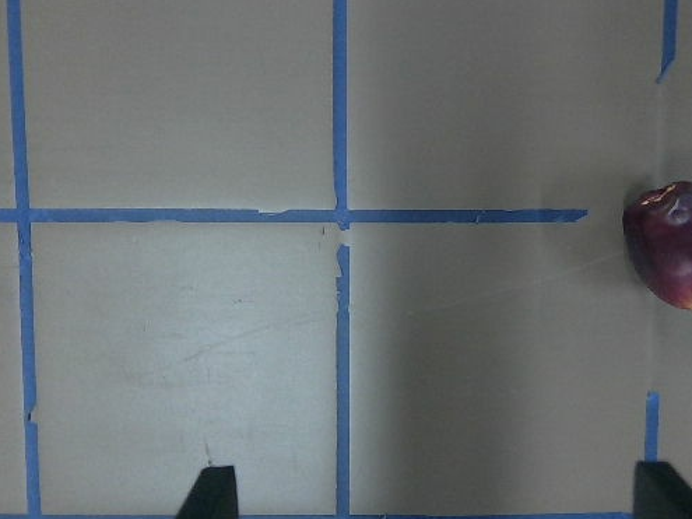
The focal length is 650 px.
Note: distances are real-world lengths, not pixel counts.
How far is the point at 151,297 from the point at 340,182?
16.8 cm

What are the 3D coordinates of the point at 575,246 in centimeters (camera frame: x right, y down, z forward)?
(17.4, -1.0, 48.5)

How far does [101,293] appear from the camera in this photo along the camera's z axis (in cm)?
50.4

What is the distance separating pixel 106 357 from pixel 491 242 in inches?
12.07

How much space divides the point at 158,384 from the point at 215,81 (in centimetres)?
23.4

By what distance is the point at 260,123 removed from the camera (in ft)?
1.59

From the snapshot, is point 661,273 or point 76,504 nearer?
point 661,273

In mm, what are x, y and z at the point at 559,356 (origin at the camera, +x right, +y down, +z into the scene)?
(165, 74, 493)

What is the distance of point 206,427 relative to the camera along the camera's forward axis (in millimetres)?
512

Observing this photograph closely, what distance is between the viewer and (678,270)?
422mm

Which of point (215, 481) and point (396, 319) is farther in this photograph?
point (396, 319)

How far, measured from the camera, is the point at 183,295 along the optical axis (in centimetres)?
50.2

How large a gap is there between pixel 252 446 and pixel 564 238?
0.29 meters

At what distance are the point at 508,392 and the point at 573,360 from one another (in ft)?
0.18

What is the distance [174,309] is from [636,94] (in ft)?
1.26

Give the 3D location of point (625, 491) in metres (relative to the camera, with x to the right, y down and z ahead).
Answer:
(0.219, 0.182, 0.502)

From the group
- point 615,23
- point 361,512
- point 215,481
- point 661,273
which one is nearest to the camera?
point 215,481

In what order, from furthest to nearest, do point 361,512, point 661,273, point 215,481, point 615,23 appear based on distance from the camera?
1. point 361,512
2. point 615,23
3. point 661,273
4. point 215,481

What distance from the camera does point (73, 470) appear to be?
520 millimetres

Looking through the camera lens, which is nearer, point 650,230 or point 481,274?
point 650,230

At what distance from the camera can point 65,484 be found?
0.52m

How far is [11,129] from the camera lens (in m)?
0.49

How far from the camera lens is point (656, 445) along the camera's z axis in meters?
0.50
